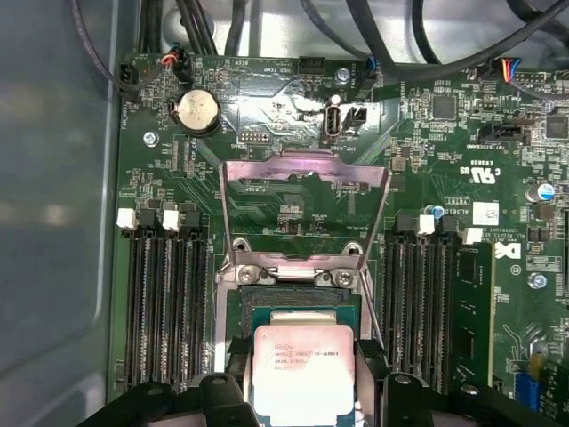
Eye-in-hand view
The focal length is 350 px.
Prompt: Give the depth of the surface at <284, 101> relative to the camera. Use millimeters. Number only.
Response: 178

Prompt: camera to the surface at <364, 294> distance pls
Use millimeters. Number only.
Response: 174

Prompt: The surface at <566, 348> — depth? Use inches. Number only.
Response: 6.9

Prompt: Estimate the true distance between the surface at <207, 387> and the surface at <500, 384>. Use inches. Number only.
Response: 5.9

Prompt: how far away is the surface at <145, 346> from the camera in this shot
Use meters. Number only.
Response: 0.172

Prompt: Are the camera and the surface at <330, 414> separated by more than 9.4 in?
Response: no

